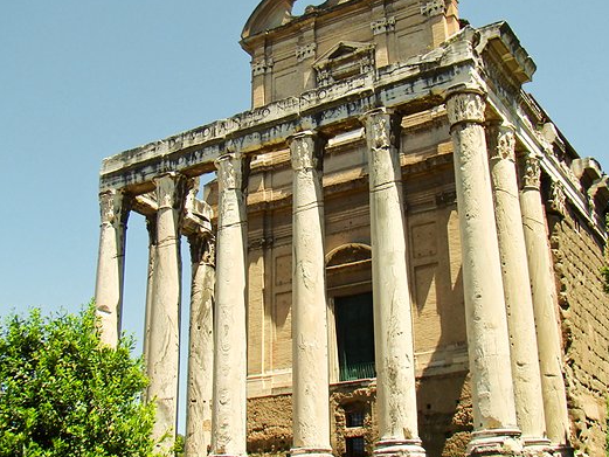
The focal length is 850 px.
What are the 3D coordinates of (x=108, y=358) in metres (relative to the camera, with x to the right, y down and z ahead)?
(-3.86, 2.55, 16.72)

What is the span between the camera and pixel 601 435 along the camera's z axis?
2375cm

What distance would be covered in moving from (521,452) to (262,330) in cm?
1086

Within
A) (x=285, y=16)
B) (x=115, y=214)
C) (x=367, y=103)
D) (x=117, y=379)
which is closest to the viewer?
(x=117, y=379)

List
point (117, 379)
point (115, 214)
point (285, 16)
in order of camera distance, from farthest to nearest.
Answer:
point (285, 16), point (115, 214), point (117, 379)

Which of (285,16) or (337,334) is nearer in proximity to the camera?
(337,334)

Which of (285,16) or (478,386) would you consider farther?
(285,16)

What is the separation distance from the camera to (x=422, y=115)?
2545 cm

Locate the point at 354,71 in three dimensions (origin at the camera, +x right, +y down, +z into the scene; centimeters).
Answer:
(162, -506, 2730)

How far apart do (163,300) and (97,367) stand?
6.27m

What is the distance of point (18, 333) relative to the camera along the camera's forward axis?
16.5 meters

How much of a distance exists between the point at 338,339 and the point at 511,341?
266 inches

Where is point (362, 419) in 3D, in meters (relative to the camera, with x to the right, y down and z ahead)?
(1.63, 5.31, 23.69)

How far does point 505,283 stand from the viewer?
65.5 ft

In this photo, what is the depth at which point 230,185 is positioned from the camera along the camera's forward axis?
74.4 feet

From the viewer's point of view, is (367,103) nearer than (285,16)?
Yes

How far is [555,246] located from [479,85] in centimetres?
605

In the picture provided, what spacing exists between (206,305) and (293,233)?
5.94m

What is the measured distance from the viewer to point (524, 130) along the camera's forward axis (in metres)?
22.7

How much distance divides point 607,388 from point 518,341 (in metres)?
8.00

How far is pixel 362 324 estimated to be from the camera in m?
24.7

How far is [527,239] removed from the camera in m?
22.0

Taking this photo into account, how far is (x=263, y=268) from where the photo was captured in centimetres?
2690
